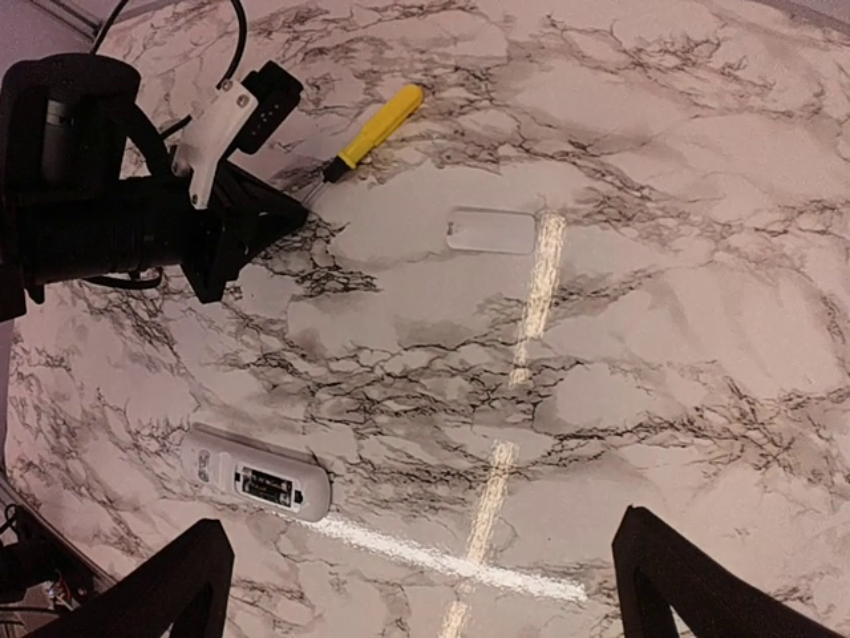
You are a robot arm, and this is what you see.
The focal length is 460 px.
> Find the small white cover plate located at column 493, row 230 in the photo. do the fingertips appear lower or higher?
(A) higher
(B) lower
(B) lower
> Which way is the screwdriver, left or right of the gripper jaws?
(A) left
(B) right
(A) left
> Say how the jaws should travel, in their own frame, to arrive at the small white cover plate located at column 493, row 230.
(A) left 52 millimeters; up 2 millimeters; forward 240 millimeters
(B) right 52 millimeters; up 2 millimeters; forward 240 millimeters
(B) right 52 millimeters; up 2 millimeters; forward 240 millimeters
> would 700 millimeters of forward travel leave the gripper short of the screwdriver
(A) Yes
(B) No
(B) No
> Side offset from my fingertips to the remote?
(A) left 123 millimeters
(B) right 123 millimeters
(A) left 123 millimeters
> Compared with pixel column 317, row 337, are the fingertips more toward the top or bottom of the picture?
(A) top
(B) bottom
(B) bottom
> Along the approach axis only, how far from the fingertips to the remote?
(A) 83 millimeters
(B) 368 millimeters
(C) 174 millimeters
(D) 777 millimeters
(C) 174 millimeters
